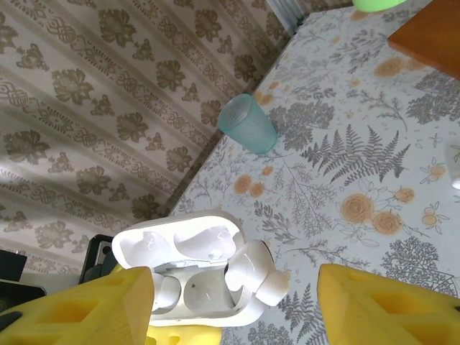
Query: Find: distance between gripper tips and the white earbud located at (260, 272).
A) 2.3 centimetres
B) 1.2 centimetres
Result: B) 1.2 centimetres
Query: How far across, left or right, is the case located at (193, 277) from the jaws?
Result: Left 1.7 centimetres
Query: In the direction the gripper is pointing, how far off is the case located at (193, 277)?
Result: 1.6 centimetres
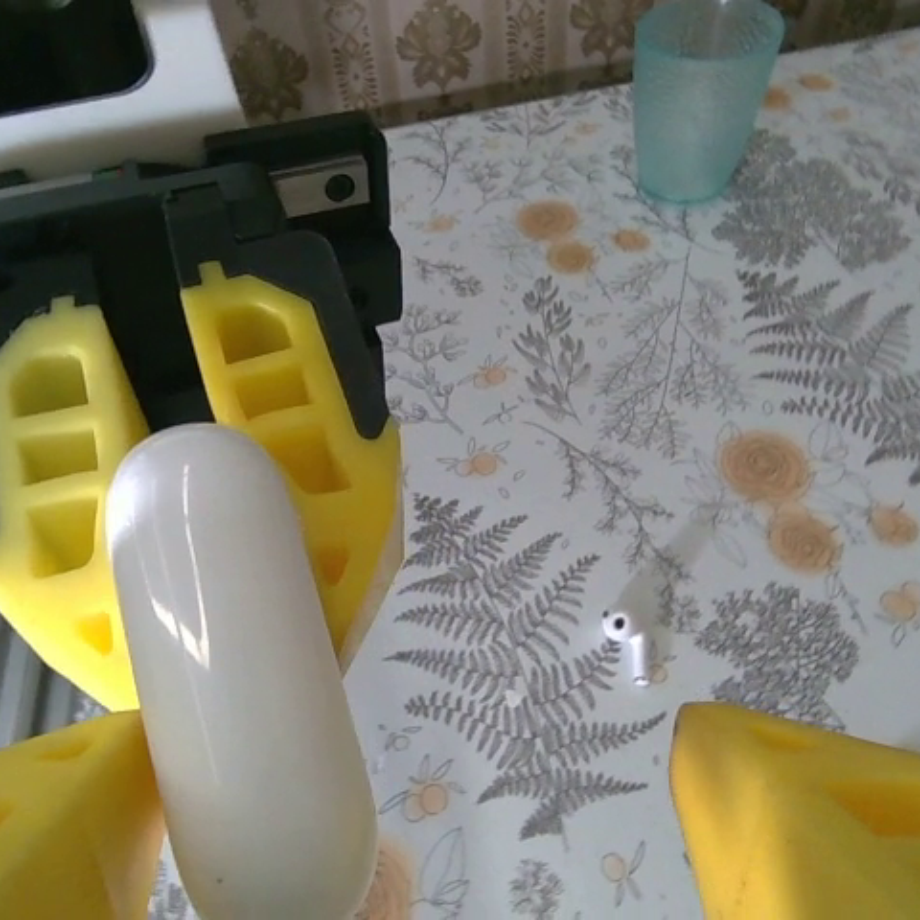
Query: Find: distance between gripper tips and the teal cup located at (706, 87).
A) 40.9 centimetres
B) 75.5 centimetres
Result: A) 40.9 centimetres
